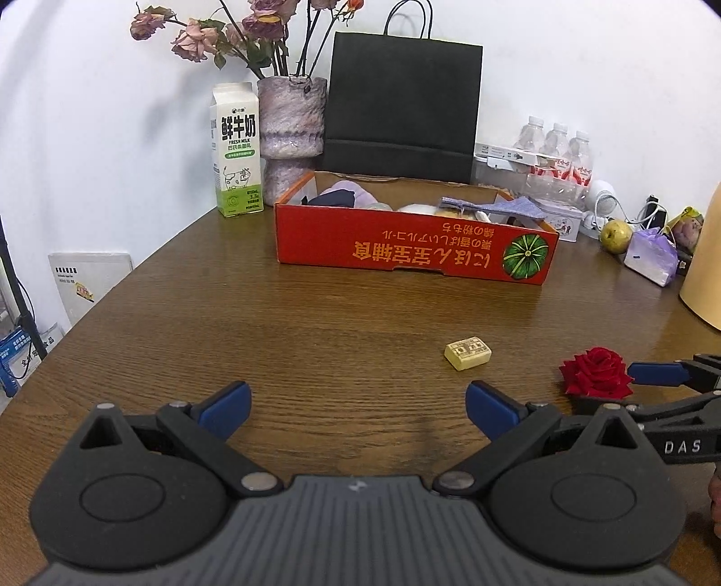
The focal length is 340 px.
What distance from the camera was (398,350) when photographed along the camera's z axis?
26.2 cm

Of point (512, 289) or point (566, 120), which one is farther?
point (566, 120)

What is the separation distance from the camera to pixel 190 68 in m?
0.534

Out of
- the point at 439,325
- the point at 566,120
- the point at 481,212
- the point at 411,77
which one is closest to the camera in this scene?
the point at 439,325

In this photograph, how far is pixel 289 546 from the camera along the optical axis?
0.137 ft

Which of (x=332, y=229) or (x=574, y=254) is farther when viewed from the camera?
(x=574, y=254)

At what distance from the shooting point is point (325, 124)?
51.2cm

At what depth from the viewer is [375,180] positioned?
537mm

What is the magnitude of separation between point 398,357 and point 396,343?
1.6 centimetres

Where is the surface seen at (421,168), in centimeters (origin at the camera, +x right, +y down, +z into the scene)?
(10.7, -22.5, 53.4)

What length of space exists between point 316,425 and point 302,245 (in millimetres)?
223

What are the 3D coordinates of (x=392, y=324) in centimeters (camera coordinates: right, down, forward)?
(3.0, 2.1, 29.1)

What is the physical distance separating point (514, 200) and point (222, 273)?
1.369 ft

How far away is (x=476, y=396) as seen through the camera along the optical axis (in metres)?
0.130

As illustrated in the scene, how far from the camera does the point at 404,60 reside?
0.448 meters

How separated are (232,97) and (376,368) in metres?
0.487

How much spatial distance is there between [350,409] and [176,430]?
0.143 m

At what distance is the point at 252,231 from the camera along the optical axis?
0.475 meters

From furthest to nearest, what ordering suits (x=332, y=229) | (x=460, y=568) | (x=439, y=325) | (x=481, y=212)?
(x=481, y=212) → (x=332, y=229) → (x=439, y=325) → (x=460, y=568)

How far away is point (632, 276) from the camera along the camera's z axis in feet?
1.452

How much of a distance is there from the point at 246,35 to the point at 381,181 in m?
0.362

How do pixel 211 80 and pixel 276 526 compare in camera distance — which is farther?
pixel 211 80

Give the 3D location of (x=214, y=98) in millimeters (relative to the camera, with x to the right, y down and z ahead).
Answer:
(-234, -330, 439)
